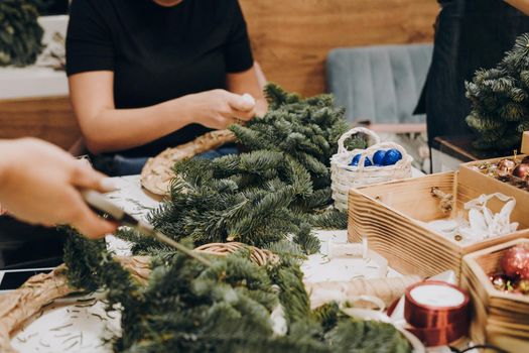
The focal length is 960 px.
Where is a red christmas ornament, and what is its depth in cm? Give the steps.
Position in the image: (516, 261)
Edges: (516, 276), (518, 244)
Span in pixels = sqrt((518 - 516)^2 + (276 - 244)^2) = 32 px
Physical span ≈ 4.3 cm
Distance from the camera = focal length * physical span / span in pixels = 960 * 4.3 / 32 = 129.0 cm
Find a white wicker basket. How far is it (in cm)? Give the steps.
Position in the image: (361, 171)
Edges: (332, 180), (405, 150)
Span in pixels = sqrt((405 - 332)^2 + (180 - 150)^2) = 79 px
Physical span ≈ 13.3 cm
Distance from the camera = focal length * physical span / span in pixels = 960 * 13.3 / 79 = 161.6 cm
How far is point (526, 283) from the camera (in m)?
1.260
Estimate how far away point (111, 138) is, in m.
2.190
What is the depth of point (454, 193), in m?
1.602
